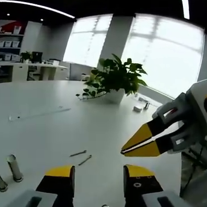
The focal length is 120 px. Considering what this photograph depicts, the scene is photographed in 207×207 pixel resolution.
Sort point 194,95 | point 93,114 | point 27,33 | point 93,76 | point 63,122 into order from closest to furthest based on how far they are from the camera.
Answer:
point 194,95 → point 63,122 → point 93,114 → point 93,76 → point 27,33

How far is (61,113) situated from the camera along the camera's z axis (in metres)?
0.477

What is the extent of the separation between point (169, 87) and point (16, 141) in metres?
2.467

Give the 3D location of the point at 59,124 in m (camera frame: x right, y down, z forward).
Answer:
(-0.161, 0.075, 0.401)

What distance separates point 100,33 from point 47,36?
10.173 feet

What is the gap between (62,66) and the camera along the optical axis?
304.7cm

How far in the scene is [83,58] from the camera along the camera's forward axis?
11.041 ft

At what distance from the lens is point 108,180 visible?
0.234 metres

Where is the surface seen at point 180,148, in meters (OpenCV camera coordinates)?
(0.111, 0.060, 0.128)

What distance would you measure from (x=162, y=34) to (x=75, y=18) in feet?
10.683

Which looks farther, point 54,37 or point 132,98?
point 54,37

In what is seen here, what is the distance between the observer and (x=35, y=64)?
2520mm

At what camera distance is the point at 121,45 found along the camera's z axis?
2.528 metres

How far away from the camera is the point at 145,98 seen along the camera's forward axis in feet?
5.454

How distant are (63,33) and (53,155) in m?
4.974

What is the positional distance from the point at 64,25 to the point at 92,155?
519.5 cm

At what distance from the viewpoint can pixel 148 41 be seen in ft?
7.177

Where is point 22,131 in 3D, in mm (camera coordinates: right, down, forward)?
(-256, 81, 290)

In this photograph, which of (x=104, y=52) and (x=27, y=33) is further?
(x=27, y=33)

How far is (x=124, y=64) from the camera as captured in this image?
816 millimetres

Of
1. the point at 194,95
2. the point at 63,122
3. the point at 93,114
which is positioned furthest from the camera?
the point at 93,114

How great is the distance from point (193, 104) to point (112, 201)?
9.36 inches

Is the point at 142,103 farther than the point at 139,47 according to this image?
No
